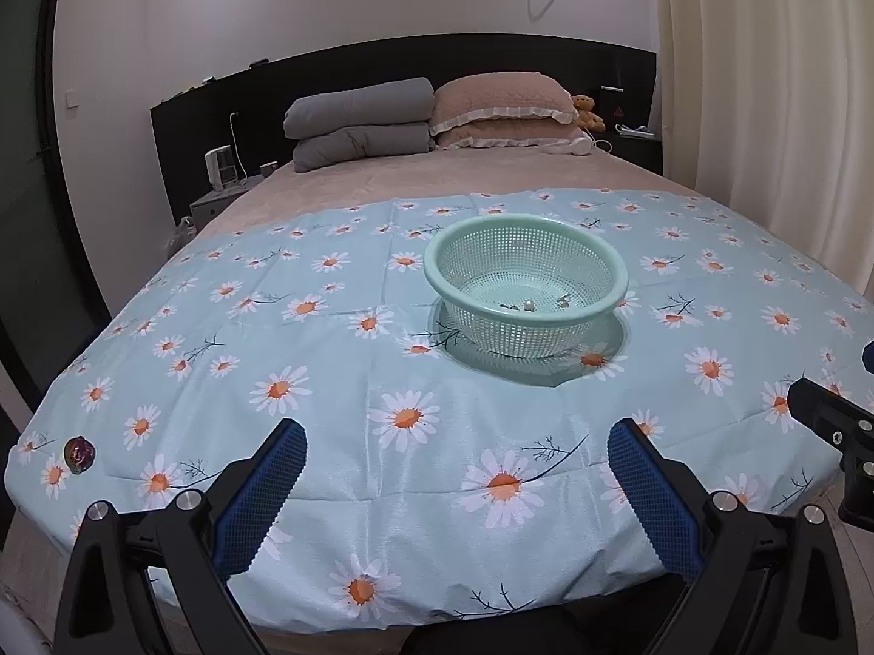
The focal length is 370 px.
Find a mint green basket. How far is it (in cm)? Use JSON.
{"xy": [485, 265], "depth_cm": 46.9}
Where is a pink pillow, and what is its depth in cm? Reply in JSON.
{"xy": [485, 96], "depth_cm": 141.4}
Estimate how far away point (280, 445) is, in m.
0.094
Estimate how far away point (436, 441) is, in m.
0.281
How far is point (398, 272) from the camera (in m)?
0.513
